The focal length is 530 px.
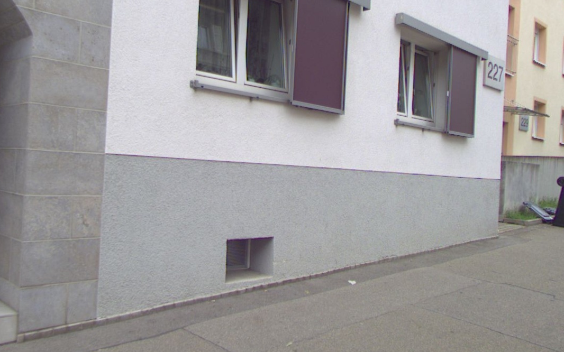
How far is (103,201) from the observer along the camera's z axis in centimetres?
395

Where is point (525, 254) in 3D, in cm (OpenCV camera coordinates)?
(348, 109, 815)

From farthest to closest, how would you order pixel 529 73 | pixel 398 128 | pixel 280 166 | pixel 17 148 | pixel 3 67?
pixel 529 73 → pixel 398 128 → pixel 280 166 → pixel 3 67 → pixel 17 148

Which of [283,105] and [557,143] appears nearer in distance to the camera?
[283,105]

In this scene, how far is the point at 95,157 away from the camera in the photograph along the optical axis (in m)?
3.88

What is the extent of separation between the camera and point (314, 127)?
19.3 feet

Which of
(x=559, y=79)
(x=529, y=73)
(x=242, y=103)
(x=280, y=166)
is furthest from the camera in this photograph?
(x=559, y=79)

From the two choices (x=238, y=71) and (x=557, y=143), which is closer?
(x=238, y=71)

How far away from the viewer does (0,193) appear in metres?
3.79

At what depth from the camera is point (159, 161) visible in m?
4.34

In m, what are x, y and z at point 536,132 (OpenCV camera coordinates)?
(8.77, -1.49, 19.63)

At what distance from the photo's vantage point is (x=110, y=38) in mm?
3876

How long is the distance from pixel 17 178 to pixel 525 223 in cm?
1027

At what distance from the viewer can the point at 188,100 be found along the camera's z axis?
4.58 m

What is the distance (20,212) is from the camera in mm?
3539

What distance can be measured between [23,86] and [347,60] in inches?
149

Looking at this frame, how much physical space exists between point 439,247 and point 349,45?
3.32 meters

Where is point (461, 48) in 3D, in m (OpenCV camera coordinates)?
(2.60, -1.81, 8.08)

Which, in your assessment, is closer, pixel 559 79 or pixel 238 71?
pixel 238 71

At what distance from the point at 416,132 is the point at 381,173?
3.28 ft

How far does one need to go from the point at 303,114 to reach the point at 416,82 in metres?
3.54

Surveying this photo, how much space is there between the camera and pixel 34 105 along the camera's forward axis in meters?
3.51

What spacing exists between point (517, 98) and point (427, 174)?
39.8 ft
